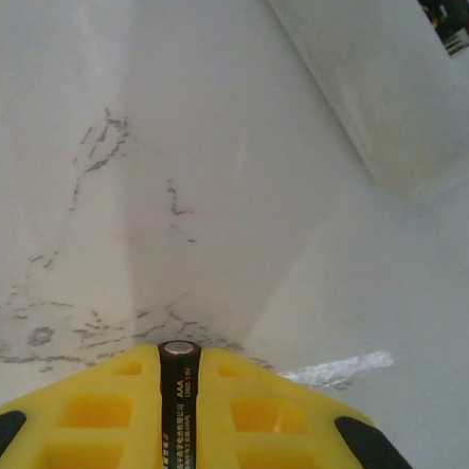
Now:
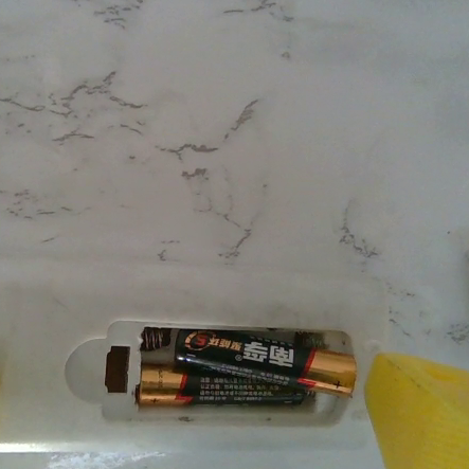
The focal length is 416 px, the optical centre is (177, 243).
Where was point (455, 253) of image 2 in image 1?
out of view
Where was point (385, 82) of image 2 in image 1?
out of view
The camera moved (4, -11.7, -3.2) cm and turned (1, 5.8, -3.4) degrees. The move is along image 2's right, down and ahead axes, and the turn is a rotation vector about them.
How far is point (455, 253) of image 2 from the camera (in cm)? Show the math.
Match in image 1: out of view, so can't triangulate
Depth by eye ≈ 13.1 cm
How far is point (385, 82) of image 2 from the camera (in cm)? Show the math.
Match in image 1: out of view, so can't triangulate
Depth by eye ≈ 12.0 cm
